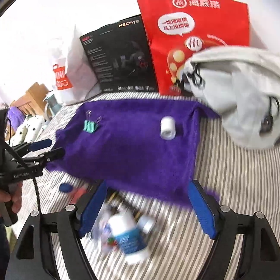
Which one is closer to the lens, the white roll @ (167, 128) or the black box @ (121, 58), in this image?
white roll
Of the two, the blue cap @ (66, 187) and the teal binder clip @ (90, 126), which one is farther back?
teal binder clip
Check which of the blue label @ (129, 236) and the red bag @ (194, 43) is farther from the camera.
red bag
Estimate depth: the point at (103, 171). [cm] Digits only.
25.1
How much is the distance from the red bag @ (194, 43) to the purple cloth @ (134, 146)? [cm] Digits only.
25.2
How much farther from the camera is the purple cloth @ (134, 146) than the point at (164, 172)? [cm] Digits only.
5.1
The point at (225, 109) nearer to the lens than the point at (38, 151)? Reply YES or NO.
YES
